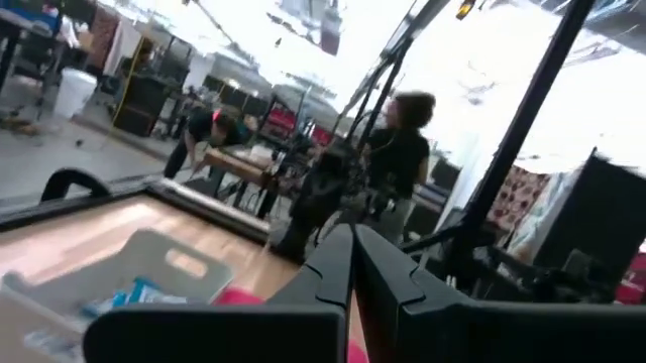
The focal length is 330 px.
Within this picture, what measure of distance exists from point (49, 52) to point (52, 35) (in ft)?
0.752

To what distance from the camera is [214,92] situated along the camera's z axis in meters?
4.883

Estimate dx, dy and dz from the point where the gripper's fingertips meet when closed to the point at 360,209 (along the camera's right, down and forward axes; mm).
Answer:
(58, 29, 511)

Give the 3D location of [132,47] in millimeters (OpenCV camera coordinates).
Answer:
(-2733, -1938, 4602)

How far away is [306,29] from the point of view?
15.536 ft

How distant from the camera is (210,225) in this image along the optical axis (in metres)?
0.745

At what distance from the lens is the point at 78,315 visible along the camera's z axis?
33.7 centimetres

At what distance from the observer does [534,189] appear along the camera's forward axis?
3.082 metres

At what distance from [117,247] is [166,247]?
0.137 meters

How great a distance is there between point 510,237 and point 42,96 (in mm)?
5612

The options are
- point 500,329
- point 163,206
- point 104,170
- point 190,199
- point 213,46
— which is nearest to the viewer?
point 500,329

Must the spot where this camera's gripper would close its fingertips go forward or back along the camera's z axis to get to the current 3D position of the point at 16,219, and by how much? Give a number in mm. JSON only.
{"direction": "forward", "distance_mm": 325}

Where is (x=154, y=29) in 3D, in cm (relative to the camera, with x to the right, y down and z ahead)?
(-249.3, -226.4, 474.6)

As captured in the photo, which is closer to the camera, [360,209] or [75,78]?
[360,209]

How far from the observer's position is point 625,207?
1.813 meters

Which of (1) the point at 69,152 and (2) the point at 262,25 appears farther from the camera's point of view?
(2) the point at 262,25

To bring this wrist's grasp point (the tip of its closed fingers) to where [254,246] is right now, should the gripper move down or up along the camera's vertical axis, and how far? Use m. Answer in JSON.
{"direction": "down", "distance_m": 0.122}

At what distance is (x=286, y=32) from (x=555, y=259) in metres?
4.382

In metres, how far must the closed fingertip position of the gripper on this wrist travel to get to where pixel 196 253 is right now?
0.367

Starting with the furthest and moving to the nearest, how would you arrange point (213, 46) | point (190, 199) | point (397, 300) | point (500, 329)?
point (213, 46) → point (190, 199) → point (397, 300) → point (500, 329)

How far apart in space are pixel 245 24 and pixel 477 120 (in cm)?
356.0

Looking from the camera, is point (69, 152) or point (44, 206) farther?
point (69, 152)

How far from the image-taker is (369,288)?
0.081m

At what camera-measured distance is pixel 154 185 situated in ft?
2.591

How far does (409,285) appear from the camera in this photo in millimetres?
66

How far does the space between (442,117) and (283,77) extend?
2356mm

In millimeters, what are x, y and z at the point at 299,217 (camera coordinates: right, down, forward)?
(-60, 77, 761)
